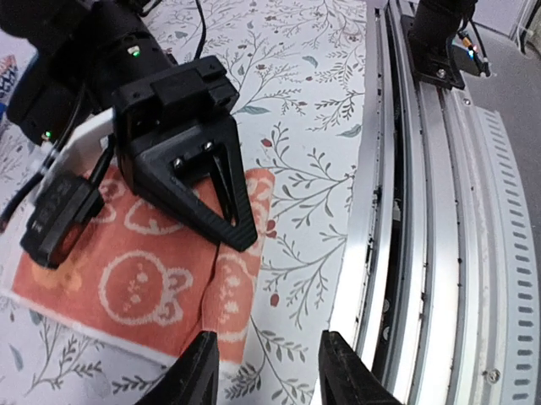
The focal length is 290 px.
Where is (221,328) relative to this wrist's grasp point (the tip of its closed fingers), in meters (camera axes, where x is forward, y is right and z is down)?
(0.048, -0.025, 0.018)

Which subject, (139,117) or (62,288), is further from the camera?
(62,288)

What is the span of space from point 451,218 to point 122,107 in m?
0.233

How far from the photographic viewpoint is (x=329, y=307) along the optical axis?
16.7 cm

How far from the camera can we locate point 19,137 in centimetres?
27.0

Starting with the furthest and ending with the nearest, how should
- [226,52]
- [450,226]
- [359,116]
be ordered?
[226,52]
[359,116]
[450,226]

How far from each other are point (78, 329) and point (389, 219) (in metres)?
0.242

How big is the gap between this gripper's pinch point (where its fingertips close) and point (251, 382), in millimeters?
76

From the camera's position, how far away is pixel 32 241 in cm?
10.9

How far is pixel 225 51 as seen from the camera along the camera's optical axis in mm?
322

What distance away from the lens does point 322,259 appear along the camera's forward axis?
0.184m

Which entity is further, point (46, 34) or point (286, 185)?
point (286, 185)

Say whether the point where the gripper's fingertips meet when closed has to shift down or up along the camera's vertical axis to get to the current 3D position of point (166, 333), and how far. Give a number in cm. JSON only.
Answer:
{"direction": "down", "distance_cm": 2.9}

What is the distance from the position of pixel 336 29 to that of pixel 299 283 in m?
0.348

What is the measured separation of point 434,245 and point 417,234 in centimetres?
1.6

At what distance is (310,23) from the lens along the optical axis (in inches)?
14.26

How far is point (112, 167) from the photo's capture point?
212 millimetres

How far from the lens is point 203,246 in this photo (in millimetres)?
175

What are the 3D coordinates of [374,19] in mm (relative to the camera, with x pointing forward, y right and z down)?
(378, 171, -286)

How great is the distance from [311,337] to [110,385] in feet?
0.441

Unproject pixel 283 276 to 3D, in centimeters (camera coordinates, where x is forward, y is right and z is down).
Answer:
(17.9, 1.0, 5.0)

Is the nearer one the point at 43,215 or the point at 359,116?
the point at 43,215

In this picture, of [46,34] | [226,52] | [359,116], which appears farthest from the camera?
[226,52]

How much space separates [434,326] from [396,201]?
103 mm

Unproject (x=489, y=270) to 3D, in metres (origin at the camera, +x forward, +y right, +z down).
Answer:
(0.168, 0.167, 0.054)

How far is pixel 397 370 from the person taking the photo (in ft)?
0.468

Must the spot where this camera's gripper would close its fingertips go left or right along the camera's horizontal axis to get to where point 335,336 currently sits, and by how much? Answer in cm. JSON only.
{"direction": "right", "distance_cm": 2.2}
